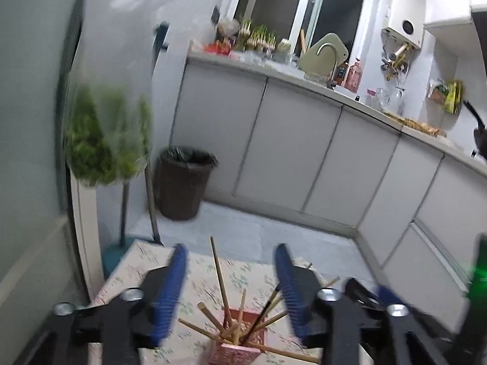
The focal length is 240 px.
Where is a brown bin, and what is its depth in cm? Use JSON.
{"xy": [184, 182], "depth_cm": 102.1}
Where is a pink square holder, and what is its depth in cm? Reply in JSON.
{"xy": [237, 354], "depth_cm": 29.8}
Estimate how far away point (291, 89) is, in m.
1.05
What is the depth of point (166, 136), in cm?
111.1
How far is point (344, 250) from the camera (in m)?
1.24
